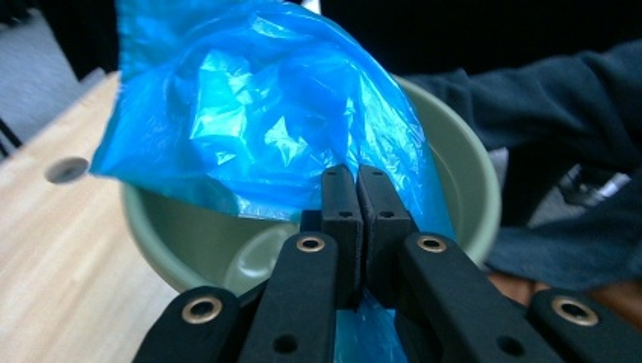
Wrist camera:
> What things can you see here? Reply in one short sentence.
I can see a shiny blue plastic bag, a green round bin, a light wooden surface, black gripper jaws and a person's dark sleeves.
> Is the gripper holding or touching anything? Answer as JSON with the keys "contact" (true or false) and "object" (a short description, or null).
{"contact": true, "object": "blue plastic bag"}
> What's the camera depth reading for the green bin at pixel x=462, y=174 (millimetres)?
It's roughly 220 millimeters from the lens.
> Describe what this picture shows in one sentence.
A black gripper is over a round green container with a crinkled blue plastic bag at its jaws, while someone in dark clothing is close by at a light wooden surface.
